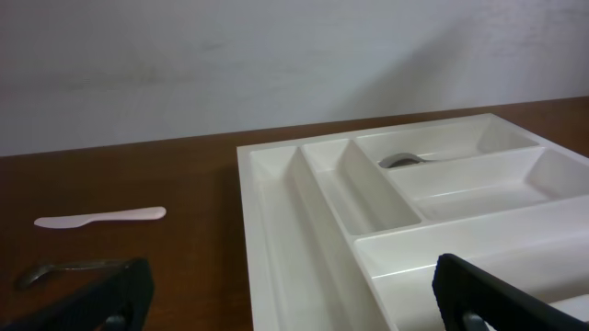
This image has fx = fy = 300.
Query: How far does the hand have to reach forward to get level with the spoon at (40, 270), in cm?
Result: 16 cm
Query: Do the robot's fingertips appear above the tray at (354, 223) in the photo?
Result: no
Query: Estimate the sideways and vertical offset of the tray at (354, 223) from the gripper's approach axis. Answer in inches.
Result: right by 3 in, then down by 6 in
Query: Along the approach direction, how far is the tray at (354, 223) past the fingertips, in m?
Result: 0.22 m
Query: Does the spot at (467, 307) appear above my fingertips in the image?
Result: no
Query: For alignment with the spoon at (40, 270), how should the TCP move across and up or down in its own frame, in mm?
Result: left by 272 mm, then down by 166 mm
